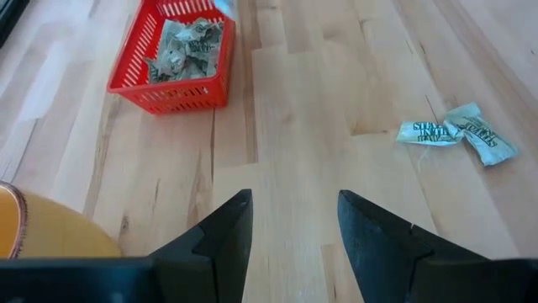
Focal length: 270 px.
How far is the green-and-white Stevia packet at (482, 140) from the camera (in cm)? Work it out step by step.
Physical size ≈ 5.5 cm
Endpoints: (453, 109), (501, 161)
Apparent size = √((501 - 453)² + (161 - 109)²) = 71 px
Depth = focal length × physical size / apparent size = 270 × 5.5 / 71 = 20.9 cm
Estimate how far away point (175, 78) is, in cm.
27.9
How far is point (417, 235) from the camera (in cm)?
6.8
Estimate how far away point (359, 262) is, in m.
0.086
